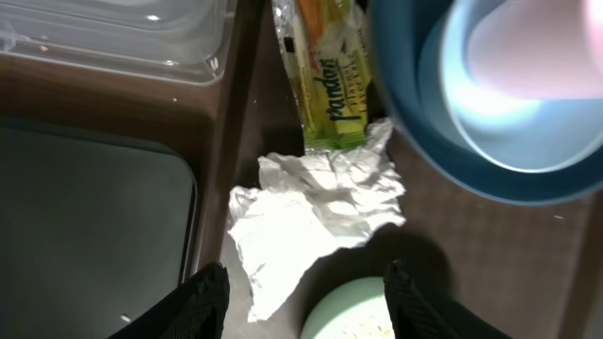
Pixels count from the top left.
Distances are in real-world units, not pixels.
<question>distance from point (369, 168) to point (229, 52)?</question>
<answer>110mm</answer>
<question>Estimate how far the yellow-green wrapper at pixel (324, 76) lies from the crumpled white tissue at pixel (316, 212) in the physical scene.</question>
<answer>80mm</answer>
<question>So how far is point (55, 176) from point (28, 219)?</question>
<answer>30mm</answer>
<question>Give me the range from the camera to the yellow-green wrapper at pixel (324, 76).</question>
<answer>182mm</answer>
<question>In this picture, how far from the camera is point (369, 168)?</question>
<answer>187mm</answer>
